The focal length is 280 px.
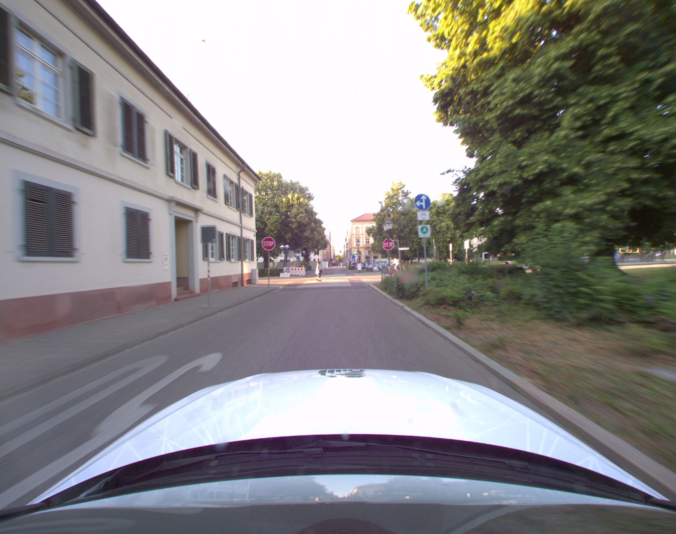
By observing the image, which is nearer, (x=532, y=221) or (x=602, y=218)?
(x=602, y=218)

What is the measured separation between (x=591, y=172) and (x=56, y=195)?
46.3 feet

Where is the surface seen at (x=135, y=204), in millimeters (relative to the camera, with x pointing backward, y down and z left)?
(-9465, -2062, 6748)

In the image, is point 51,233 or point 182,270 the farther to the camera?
point 182,270

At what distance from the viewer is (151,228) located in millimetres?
10209

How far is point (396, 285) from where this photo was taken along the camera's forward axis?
11119 mm

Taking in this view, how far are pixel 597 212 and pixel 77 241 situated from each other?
13.9 metres

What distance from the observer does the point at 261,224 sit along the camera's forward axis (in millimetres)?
36716

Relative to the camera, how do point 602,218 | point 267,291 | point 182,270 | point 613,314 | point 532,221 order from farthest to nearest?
1. point 267,291
2. point 182,270
3. point 532,221
4. point 602,218
5. point 613,314

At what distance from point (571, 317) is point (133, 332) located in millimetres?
9145

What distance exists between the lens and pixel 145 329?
6.88 meters

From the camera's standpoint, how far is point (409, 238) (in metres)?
49.8

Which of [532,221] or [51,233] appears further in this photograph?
[532,221]

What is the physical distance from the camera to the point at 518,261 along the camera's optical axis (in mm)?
8677

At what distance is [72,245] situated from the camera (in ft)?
23.5

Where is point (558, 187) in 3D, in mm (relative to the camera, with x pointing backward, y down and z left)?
(-8348, -2317, -6504)

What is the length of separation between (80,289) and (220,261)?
28.5 feet

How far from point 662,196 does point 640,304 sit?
17.3 ft

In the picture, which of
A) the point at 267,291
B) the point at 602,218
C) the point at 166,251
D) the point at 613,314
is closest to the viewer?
the point at 613,314

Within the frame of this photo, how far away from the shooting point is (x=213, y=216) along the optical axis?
49.4 ft

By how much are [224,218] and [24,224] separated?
10.6 meters

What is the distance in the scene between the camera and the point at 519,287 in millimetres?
7630

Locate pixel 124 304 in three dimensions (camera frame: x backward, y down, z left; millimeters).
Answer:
(-8849, 1150, 6629)
